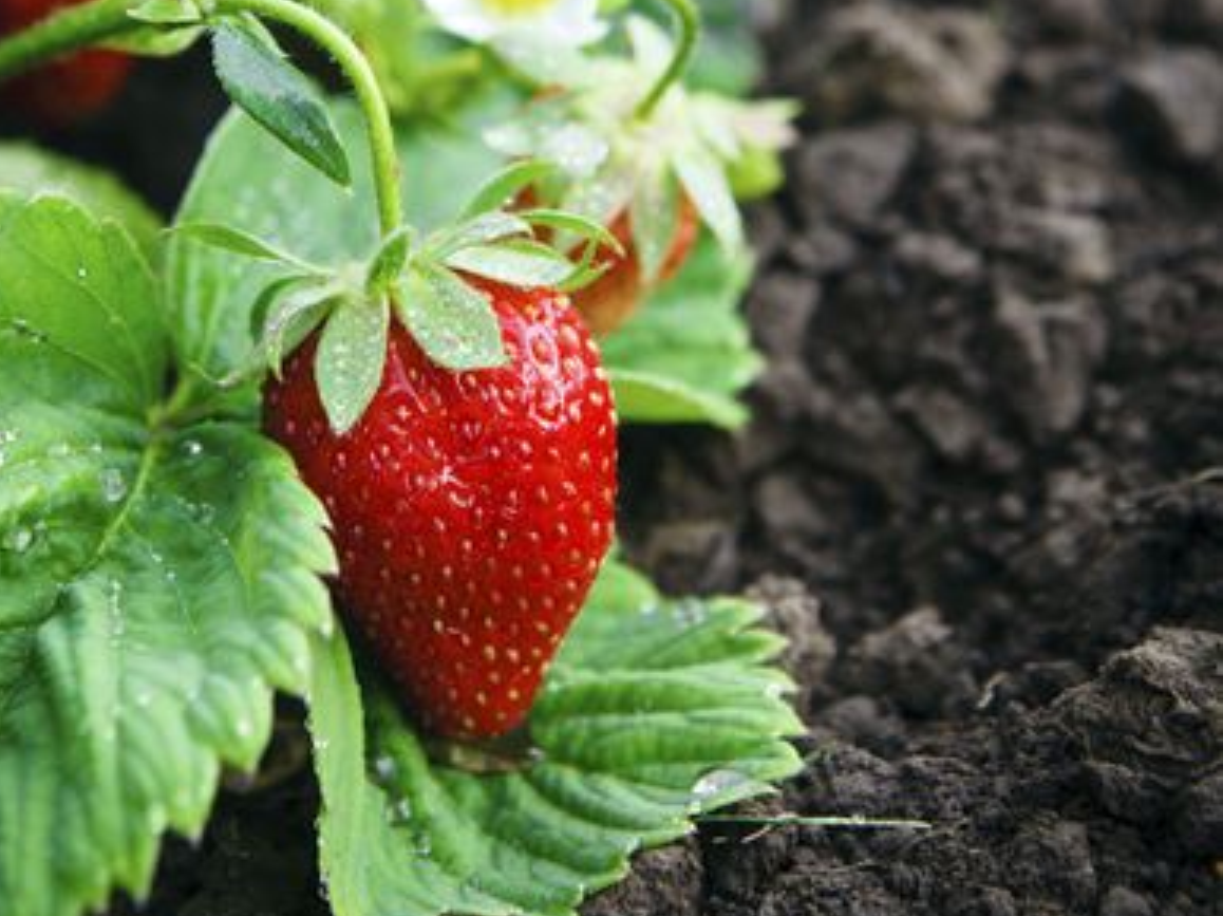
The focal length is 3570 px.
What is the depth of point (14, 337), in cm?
32.6
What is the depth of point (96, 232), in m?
0.330
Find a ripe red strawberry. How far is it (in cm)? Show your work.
Location: (467, 505)
Edge pixels: (454, 736), (480, 283)
Size in the image = √((480 - 454)² + (736 - 283)²) = 454 px
Physical size ≈ 4.1 cm
Depth = focal length · physical size / size in the image = 3570 · 4.1 / 454 = 32.2 cm
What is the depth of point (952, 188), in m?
0.409
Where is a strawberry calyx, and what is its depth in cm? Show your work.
Location: (410, 293)
Edge pixels: (220, 385), (606, 232)
Size in the image = √((606 - 220)² + (385 - 232)²) = 415 px
Physical size ≈ 3.7 cm
Depth = focal length · physical size / size in the image = 3570 · 3.7 / 415 = 31.8 cm
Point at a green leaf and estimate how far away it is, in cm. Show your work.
Location: (584, 787)
Edge pixels: (324, 857), (781, 673)
Size in the image = √((781 - 324)² + (857 - 673)²) = 493 px
Physical size ≈ 4.6 cm
Depth = focal length · physical size / size in the image = 3570 · 4.6 / 493 = 33.3 cm
